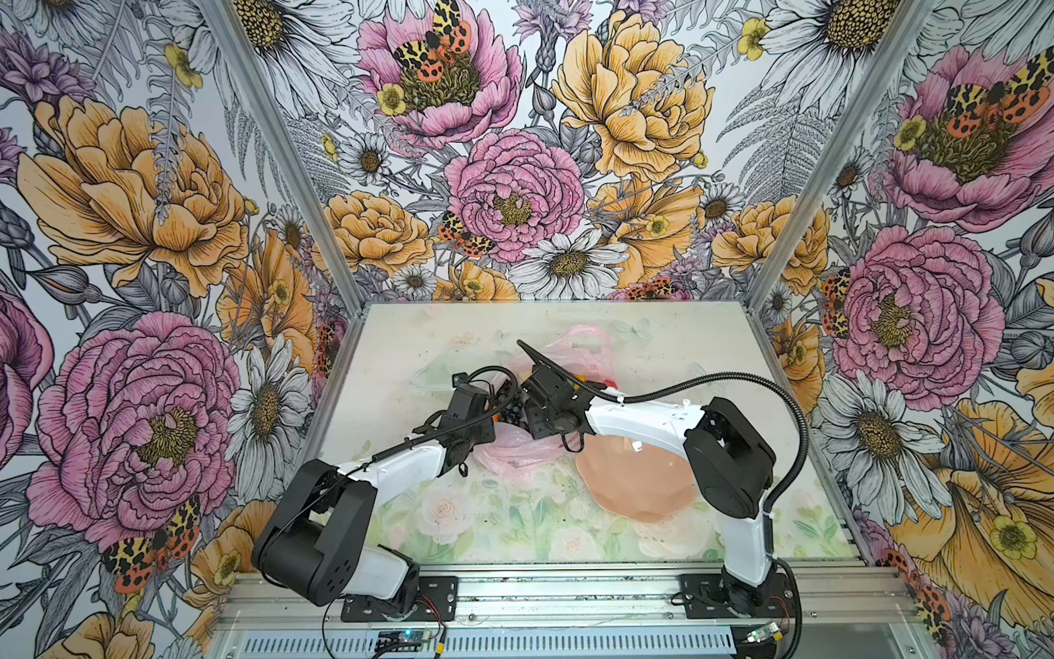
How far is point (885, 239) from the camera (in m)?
0.809
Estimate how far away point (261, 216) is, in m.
0.852
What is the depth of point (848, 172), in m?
0.901
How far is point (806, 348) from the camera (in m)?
1.055
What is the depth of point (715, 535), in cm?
82.6
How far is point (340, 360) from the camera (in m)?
1.171
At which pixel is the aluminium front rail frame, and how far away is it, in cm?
(506, 603), 76.3 cm
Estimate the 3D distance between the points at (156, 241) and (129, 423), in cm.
26.2
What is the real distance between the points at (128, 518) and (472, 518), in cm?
52.4
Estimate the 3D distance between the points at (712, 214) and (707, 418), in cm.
69.4
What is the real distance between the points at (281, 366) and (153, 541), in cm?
38.9
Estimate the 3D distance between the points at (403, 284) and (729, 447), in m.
0.990
